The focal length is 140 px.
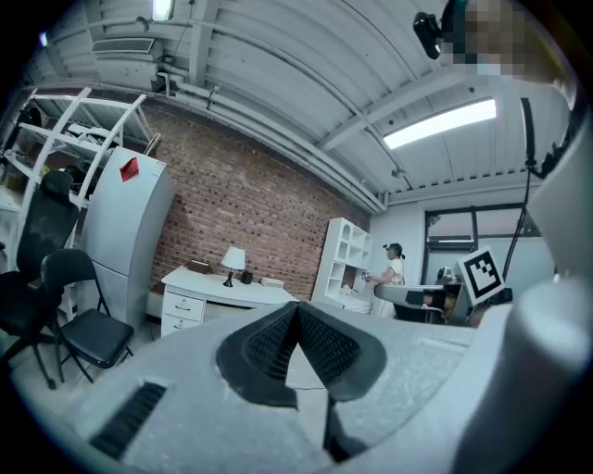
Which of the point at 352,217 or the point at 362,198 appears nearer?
the point at 362,198

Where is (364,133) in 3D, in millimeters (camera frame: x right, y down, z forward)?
(949, -1394, 1587)

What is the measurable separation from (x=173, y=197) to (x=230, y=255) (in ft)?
2.96

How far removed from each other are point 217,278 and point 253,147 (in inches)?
67.35

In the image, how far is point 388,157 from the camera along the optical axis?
1795mm

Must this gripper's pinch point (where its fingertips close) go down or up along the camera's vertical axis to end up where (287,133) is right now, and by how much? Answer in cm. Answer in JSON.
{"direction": "up", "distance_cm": 126.8}

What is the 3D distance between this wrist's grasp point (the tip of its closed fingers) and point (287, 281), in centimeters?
191.9

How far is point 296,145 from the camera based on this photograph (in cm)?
171.3

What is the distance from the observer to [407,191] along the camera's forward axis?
2414 millimetres

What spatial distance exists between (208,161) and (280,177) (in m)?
0.96

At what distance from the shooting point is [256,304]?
3.613 ft

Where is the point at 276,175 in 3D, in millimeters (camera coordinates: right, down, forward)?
(-277, -825, 1875)

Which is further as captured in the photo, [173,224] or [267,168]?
[267,168]

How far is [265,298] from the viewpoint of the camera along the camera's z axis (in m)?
1.18

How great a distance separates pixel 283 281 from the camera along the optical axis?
1884mm

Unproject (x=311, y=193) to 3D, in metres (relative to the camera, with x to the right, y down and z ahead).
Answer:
(0.249, -0.657, 2.186)

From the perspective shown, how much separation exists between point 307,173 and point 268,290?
181.6 centimetres

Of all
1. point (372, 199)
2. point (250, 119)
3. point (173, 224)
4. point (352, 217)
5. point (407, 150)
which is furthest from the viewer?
point (352, 217)

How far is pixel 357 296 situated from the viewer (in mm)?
2210

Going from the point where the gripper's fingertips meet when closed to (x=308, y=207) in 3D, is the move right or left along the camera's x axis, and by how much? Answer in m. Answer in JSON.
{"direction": "right", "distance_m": 0.175}

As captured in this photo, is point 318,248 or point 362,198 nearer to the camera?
point 318,248

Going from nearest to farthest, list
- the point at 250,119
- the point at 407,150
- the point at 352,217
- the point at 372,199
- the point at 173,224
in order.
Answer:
the point at 173,224, the point at 250,119, the point at 407,150, the point at 372,199, the point at 352,217

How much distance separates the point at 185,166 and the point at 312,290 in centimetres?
244.0

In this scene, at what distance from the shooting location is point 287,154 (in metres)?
1.96

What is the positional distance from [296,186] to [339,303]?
67.98 inches

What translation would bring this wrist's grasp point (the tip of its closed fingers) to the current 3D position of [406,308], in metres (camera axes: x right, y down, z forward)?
(0.153, 0.056, 0.049)

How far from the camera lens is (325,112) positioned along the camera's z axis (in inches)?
56.97
